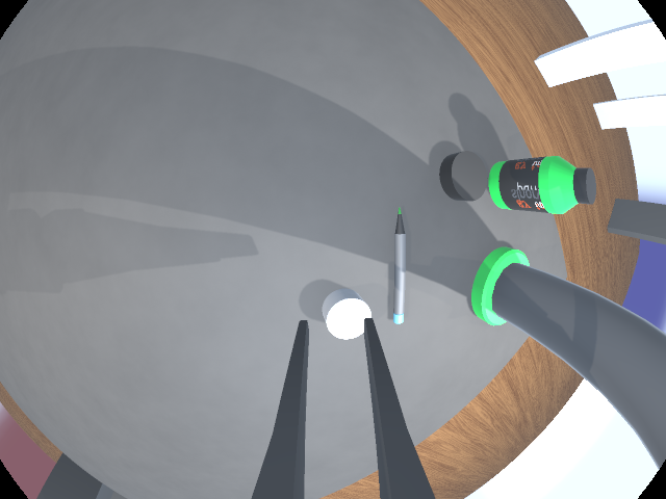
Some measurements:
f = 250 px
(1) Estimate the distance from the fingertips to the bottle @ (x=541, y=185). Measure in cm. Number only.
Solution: 19.8
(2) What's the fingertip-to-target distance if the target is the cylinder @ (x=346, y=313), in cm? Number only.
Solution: 5.4
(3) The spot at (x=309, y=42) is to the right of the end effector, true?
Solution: no
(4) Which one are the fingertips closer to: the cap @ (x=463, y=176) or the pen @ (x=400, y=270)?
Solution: pen
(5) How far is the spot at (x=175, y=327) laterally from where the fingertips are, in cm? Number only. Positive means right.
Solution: -14.2
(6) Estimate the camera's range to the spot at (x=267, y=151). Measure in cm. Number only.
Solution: 17.1
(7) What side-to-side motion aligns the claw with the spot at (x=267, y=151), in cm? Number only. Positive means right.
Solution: -4.9
